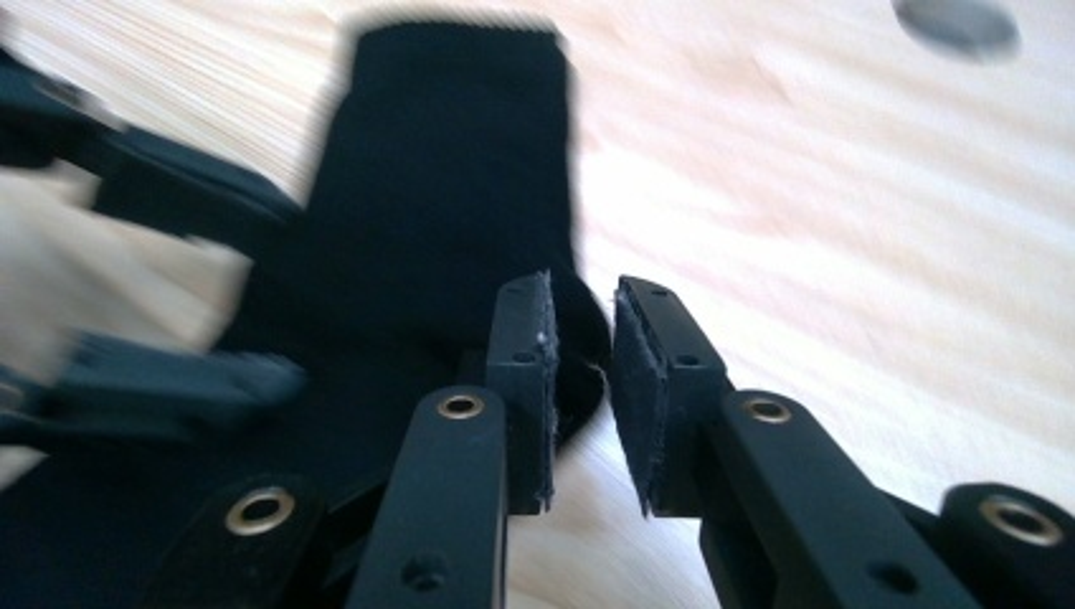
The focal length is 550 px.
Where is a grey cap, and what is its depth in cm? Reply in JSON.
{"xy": [957, 26], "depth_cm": 23.4}
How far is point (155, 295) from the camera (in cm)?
15.0
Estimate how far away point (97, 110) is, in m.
0.117
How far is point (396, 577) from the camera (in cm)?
4.6
